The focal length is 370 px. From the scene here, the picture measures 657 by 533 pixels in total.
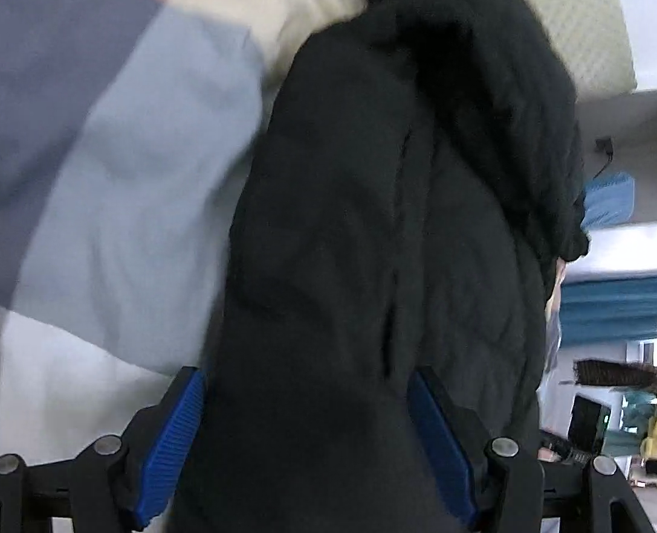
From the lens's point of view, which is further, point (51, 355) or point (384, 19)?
point (384, 19)

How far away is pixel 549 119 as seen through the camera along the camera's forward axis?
0.859 feet

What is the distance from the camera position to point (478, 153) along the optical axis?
0.287 metres

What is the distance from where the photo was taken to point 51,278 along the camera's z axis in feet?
0.332

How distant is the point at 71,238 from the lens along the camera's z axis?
0.349 ft

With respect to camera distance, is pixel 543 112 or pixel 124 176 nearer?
pixel 124 176

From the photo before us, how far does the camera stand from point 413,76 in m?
0.236

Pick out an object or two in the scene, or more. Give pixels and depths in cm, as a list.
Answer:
- black padded jacket (368, 252): 15.3 cm

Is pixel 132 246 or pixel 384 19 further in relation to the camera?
pixel 384 19

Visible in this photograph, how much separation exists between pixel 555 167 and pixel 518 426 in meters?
0.233

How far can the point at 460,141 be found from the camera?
0.277 metres

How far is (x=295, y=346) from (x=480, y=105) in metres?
0.230

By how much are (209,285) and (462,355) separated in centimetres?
15.2

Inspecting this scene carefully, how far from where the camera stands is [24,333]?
9.2 centimetres

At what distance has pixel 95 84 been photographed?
11.0 centimetres

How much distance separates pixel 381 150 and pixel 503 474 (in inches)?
5.84

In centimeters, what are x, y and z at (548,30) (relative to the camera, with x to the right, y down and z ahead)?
(76.9, -81.2, 91.9)

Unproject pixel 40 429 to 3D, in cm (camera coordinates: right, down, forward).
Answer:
(-9.8, 5.6, 9.0)
